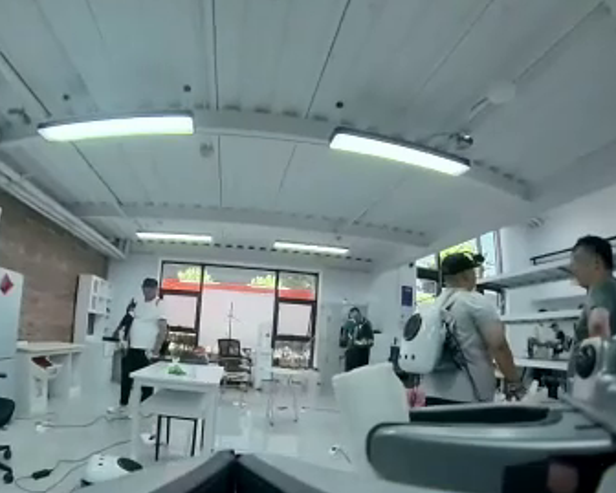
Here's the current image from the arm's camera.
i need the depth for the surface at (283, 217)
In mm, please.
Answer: 4326 mm
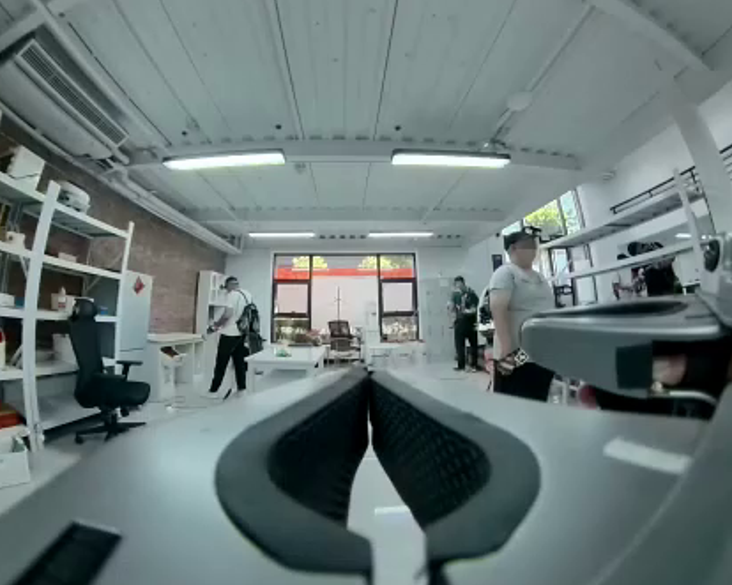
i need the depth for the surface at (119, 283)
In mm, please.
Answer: 2196 mm
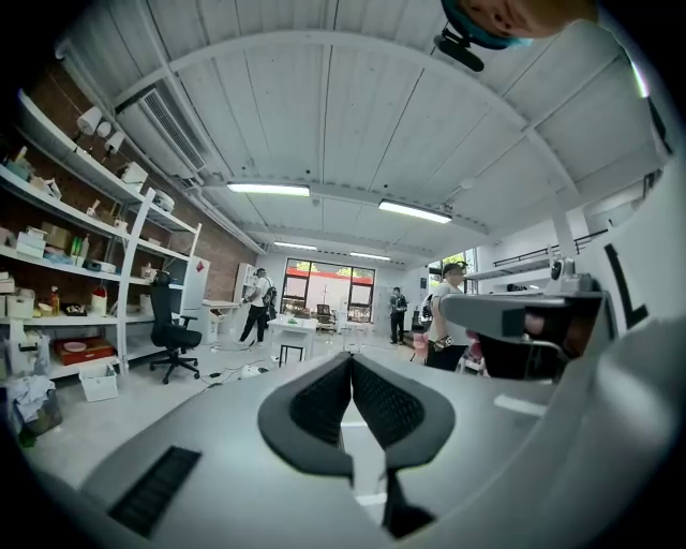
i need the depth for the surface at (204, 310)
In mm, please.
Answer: 2561 mm
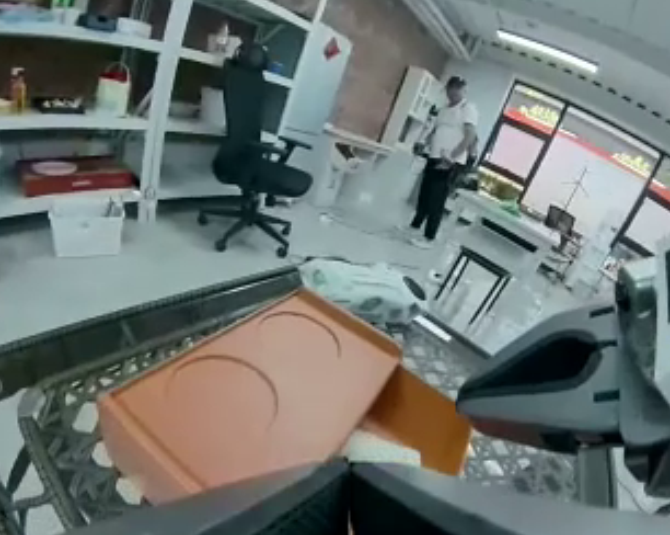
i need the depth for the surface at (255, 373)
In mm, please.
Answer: 261 mm
